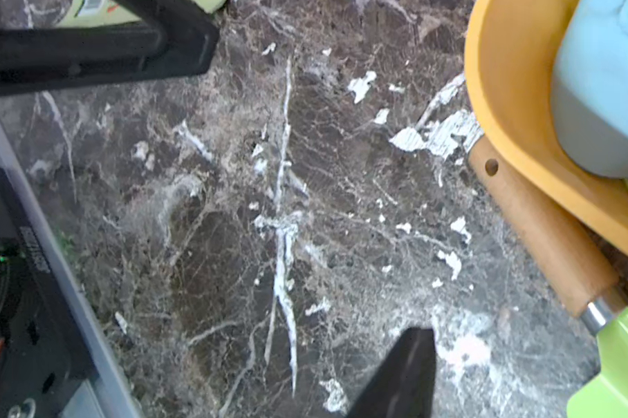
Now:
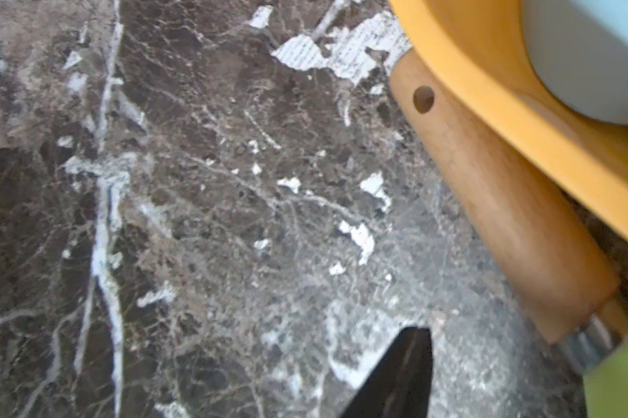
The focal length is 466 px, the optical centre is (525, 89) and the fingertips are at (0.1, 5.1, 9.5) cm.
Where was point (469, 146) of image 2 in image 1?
[521, 195]
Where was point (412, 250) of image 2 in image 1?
[486, 268]
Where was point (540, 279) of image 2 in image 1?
[566, 281]
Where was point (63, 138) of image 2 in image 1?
[252, 203]
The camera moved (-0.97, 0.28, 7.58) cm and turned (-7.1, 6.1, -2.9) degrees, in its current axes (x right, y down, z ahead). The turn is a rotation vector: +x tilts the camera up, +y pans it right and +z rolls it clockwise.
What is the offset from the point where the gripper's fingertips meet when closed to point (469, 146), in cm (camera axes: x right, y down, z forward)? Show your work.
Same point in image 1: (521, 195)
Lens distortion: small, but non-square pixels can throw off triangulation
Depth by eye: about 11.5 cm
Right of the camera = (x - centre x) * depth / focal length = (469 - 525) * 11.5 / 466 = -1.4 cm
Down from the camera = (y - centre y) * depth / focal length = (146 - 89) * 11.5 / 466 = 1.4 cm
Offset = (right, down, depth) - fingertips = (-1.4, 1.4, 11.5) - (0.1, 5.1, 9.5) = (-1.5, -3.7, 2.0) cm
Between the fingers? no
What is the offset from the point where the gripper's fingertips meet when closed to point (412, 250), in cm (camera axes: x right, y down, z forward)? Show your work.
Same point in image 1: (486, 268)
Lens distortion: small, but non-square pixels can throw off triangulation
Depth by eye: about 14.0 cm
Right of the camera: about -3.4 cm
Down from the camera: about 4.5 cm
Offset = (right, down, depth) - fingertips = (-3.4, 4.5, 14.0) - (0.1, 5.1, 9.5) = (-3.5, -0.6, 4.5) cm
Between the fingers? no
